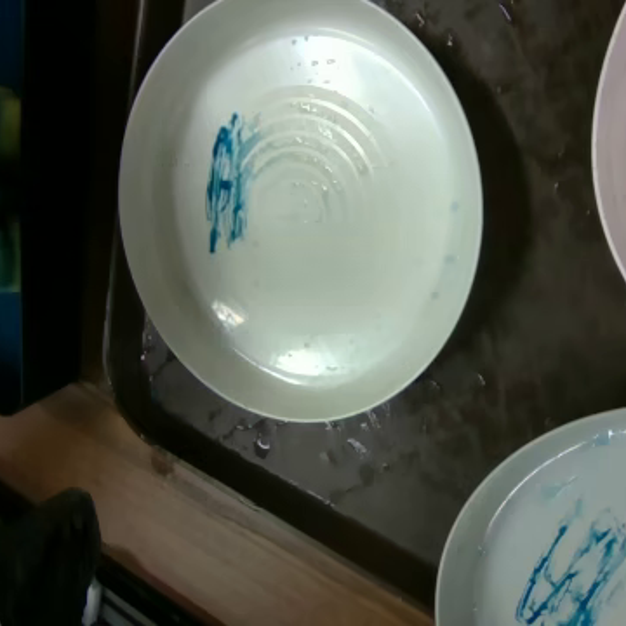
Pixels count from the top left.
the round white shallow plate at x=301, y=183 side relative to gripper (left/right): left
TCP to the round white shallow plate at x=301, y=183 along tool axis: 183 mm
